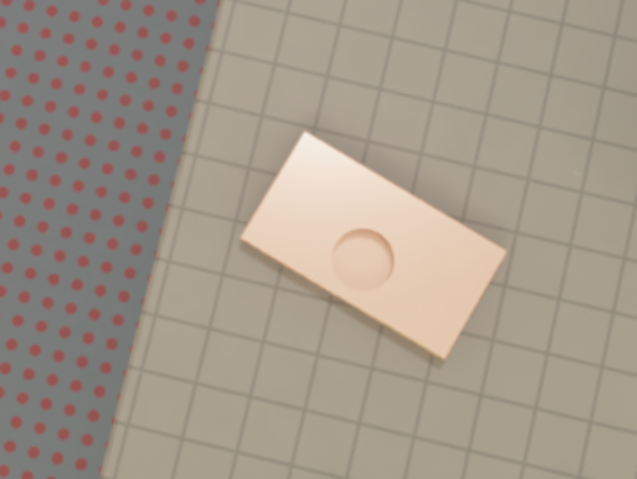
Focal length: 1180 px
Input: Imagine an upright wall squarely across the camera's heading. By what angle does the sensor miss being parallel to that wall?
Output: 84°.
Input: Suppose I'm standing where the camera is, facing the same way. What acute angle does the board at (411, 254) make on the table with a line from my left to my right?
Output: 31°.
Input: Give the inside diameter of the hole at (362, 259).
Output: 1.0 inches.
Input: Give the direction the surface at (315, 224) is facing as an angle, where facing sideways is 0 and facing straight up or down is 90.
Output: 90°.
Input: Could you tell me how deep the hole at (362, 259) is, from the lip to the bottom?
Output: 0.3 inches.
